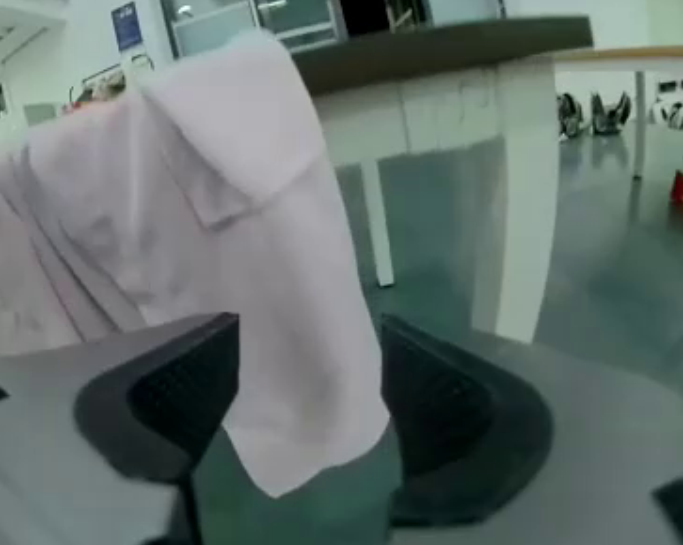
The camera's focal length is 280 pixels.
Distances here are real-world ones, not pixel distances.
1. How far do you reckon the point at <64, 59> is from the point at <49, 106>?
0.57 metres
2. Check: the point at <98, 15> nearer than 0.7 metres to camera?
No
3. Of the point at <49, 106> and the point at <424, 233>, which sits deeper in the scene?
The point at <49, 106>
4. quick check: the point at <87, 15> or the point at <64, 59> closer to cam?
The point at <87, 15>
5. How far away does the point at <230, 10> sit from the point where this was shot?
1.79 metres
6. In this picture, how far from the camera is the point at <418, 173>?
2.18 metres
7. I'd like to know the distance between the point at <230, 10> and the point at <418, 173>.
2.41 metres
